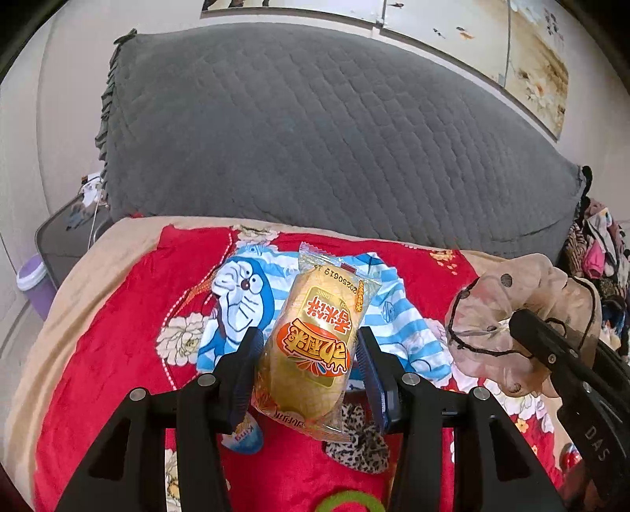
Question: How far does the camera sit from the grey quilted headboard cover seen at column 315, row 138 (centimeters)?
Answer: 55.1 centimetres.

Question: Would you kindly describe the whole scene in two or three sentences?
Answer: Black gripper jaws hold a clear snack packet with red and yellow lettering above a bed. A red floral blanket and a blue and white cloth with a cartoon character lie on the bed, along with some scrunchies. A large grey headboard cover stands behind, with pictures on the wall above and a heap of clothes to the right.

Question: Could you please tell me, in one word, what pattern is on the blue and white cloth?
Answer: Striped

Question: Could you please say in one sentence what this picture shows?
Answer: It shows a black gripper holding a packaged snack over a bed with a red floral blanket.

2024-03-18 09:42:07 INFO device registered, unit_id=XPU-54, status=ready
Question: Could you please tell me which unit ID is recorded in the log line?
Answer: XPU-54

